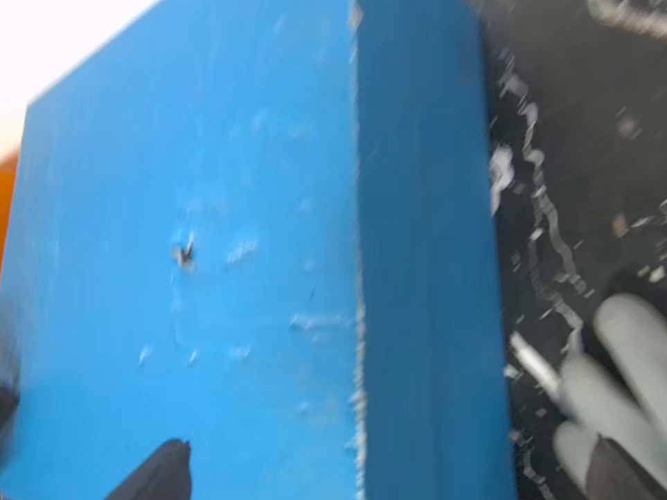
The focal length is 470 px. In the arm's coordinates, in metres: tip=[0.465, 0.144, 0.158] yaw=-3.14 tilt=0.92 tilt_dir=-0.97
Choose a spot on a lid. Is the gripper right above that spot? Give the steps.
Lid: pixel (212, 207)
Spot straight below the gripper: (575, 396)
Offset right in the image ≈ -0.104 m
Offset up in the image ≈ 0.067 m
Image right, in the arm's axes = (cos(yaw), sin(yaw)) = (cos(-3.14), sin(-3.14)) = (-1.000, -0.002)
Image up, in the arm's axes = (-sin(yaw), cos(yaw)) = (0.002, -1.000)
Move = offset right × image right + offset up × image up = -0.104 × (-1.000, -0.002) + 0.067 × (0.002, -1.000) = (0.104, -0.067) m
New position = tip + move = (0.465, 0.144) + (0.104, -0.067) = (0.569, 0.077) m
Length of the move = √(0.104² + (-0.067)²) = 0.124 m
Lined up (within 0.02 m)? 0.124 ≥ 0.02, so no
